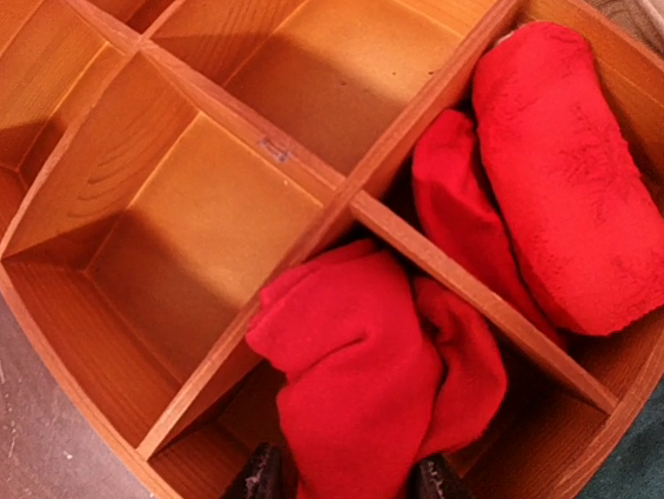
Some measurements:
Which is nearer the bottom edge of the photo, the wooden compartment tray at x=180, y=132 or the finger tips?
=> The finger tips.
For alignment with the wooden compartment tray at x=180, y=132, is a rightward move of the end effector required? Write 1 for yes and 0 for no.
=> 0
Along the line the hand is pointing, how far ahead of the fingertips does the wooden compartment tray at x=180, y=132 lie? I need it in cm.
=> 8.9 cm forward.
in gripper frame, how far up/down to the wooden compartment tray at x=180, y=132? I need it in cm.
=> 7.1 cm up.
